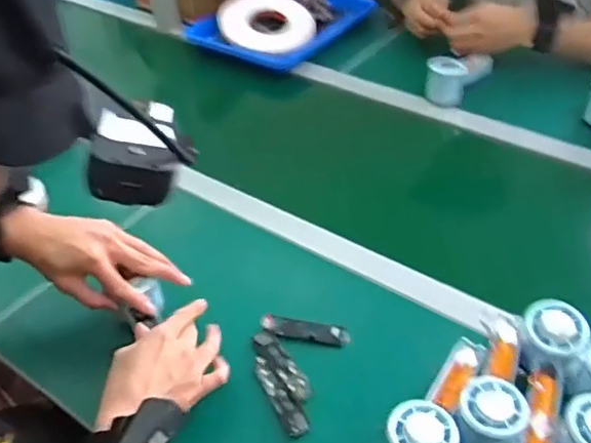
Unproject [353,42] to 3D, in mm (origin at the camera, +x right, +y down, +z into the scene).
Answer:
(119, -366, 1164)

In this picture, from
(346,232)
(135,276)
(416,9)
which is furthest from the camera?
(346,232)

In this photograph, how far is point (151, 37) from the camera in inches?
53.89

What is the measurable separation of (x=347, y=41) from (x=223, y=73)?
0.287 metres

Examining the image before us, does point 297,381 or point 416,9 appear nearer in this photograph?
point 297,381

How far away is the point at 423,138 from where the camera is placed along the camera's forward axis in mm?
1037

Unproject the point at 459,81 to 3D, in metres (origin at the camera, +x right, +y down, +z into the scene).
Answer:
(0.273, -0.234, 0.937)

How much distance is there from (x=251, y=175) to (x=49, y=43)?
112.5 cm

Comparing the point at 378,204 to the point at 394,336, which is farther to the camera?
the point at 378,204

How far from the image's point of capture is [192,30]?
1148 millimetres

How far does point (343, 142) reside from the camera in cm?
113.6

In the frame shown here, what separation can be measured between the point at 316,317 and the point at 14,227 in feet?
1.200

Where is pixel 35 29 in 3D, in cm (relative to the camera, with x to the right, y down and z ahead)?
(-12.0, -9.0, 27.8)

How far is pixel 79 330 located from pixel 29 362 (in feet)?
0.195

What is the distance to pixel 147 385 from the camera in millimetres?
500

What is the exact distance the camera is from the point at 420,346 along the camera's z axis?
638 millimetres

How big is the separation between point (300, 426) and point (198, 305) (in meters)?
0.159

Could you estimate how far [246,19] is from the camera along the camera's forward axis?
44.47 inches

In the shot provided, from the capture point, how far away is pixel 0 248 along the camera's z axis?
0.604 m

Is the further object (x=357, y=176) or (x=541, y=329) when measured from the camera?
(x=357, y=176)

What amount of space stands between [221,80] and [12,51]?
3.458ft

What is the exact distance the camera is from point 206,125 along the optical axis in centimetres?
144.5

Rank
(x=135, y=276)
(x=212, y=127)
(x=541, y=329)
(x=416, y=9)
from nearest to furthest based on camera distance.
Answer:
1. (x=541, y=329)
2. (x=135, y=276)
3. (x=416, y=9)
4. (x=212, y=127)
